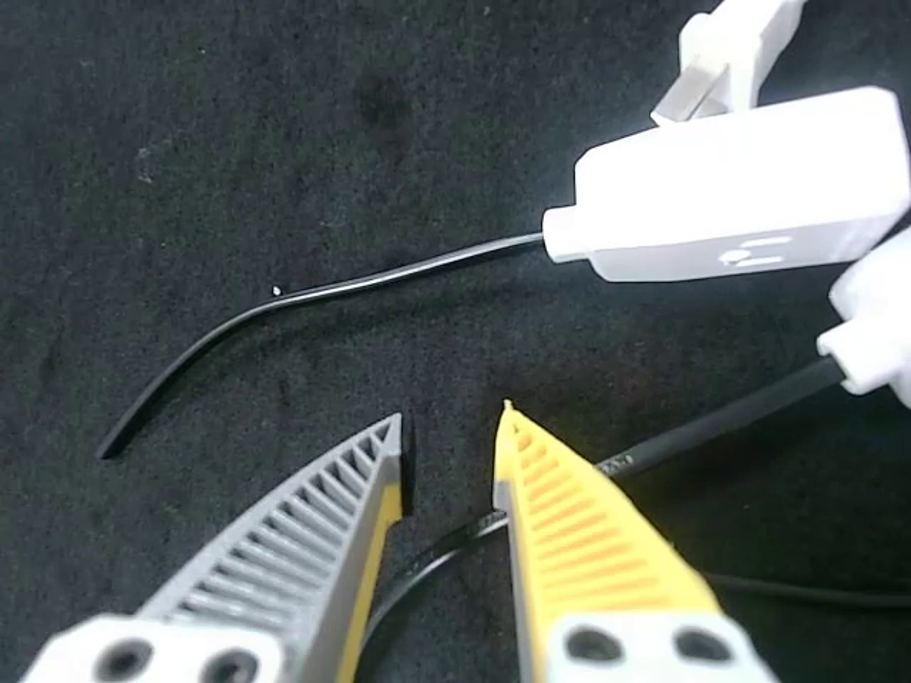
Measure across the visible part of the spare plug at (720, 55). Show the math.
Actual size ~ 1.8 cm
Edge pixels: (681, 34), (763, 79)
Size in the image = sqrt((763 - 681)**2 + (79 - 34)**2) = 94 px
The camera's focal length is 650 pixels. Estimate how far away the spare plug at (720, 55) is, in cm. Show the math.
Distance = focal length * actual size / size in the image = 650 * 1.8 / 94 = 12.4 cm
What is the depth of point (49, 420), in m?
0.174
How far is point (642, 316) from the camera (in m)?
0.132
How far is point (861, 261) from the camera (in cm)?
10.9
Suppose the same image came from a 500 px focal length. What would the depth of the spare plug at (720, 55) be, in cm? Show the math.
Distance = focal length * actual size / size in the image = 500 * 1.8 / 94 = 9.6 cm
